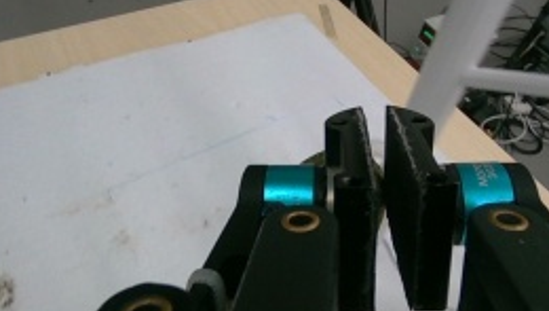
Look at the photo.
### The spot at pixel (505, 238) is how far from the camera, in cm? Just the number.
6.2

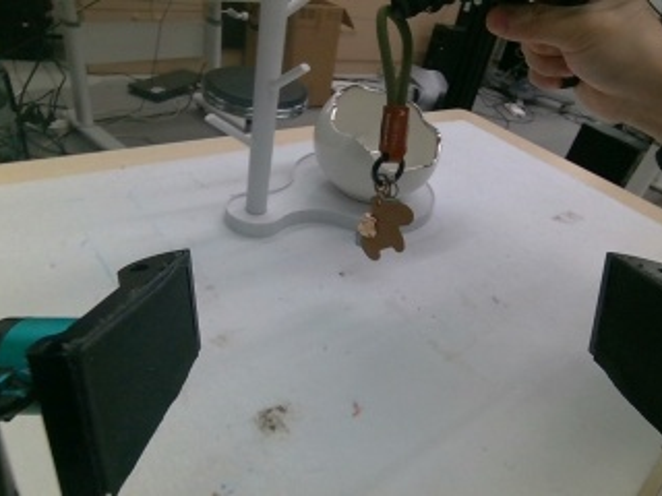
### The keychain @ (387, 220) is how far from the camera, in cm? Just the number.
32.8

